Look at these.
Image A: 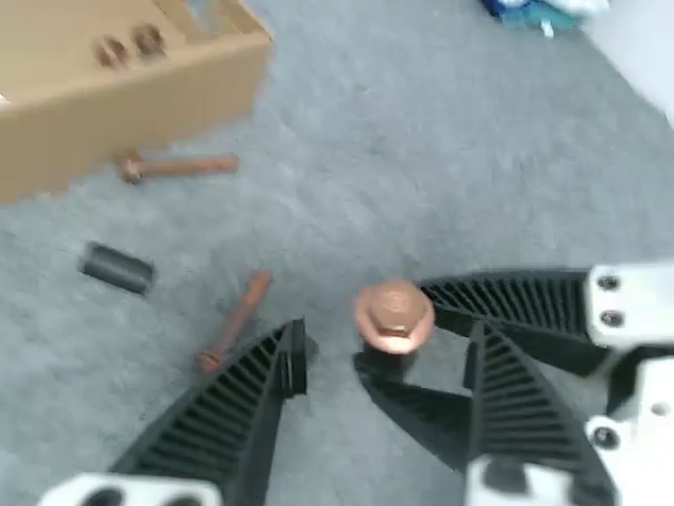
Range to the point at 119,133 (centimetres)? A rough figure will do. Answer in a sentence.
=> Relative to the camera, the point at 119,133 sits at a depth of 28cm.
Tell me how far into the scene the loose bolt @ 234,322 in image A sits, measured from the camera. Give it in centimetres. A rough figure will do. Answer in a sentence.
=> The estimated depth of the loose bolt @ 234,322 in image A from the camera is 27cm.
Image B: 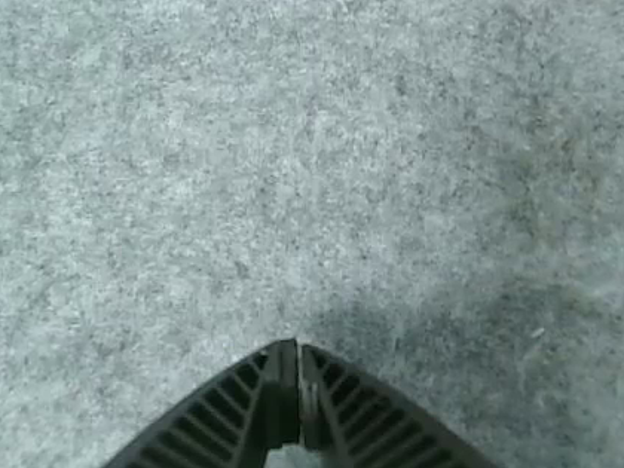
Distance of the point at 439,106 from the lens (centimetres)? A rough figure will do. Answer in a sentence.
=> The distance from the camera to the point at 439,106 is 18cm.
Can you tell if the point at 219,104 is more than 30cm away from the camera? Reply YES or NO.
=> NO
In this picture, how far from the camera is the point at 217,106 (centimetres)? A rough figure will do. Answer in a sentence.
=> Looking through the camera, the point at 217,106 is about 18cm away.
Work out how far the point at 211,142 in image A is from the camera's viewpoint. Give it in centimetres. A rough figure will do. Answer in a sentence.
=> As far as I can tell, the point at 211,142 in image A is 34cm from the camera.
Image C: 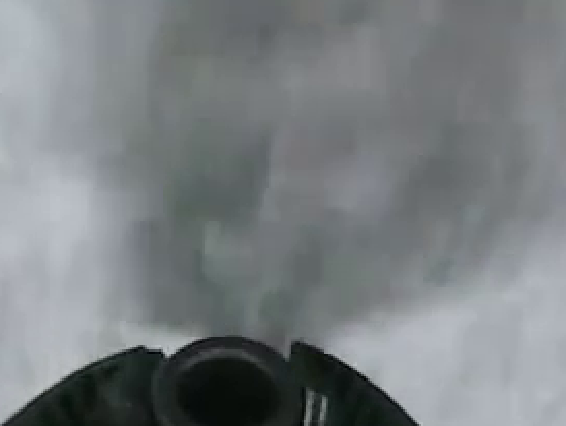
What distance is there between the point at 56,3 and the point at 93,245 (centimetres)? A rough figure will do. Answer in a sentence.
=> The estimated distance from the point at 93,245 to the point at 56,3 is 3cm.
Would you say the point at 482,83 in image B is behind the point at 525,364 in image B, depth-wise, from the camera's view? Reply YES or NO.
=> YES
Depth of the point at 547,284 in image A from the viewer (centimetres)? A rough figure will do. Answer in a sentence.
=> Along the camera's viewing axis, the point at 547,284 in image A is 14cm out.
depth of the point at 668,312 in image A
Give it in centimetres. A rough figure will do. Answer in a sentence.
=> As far as I can tell, the point at 668,312 in image A is 12cm from the camera.
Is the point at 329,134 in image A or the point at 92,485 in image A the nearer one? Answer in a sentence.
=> Comparing the point at 329,134 in image A with the point at 92,485 in image A, the nearer to the camera is the point at 92,485 in image A.
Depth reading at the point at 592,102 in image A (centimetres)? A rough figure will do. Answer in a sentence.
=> The point at 592,102 in image A has a depth from the camera of 54cm.
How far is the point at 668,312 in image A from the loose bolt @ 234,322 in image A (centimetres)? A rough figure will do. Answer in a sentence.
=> Measured point to point, the point at 668,312 in image A and the loose bolt @ 234,322 in image A are 21cm apart.
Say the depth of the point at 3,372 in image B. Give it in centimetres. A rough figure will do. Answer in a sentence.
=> The distance between the camera and the point at 3,372 in image B comes out to 16cm.
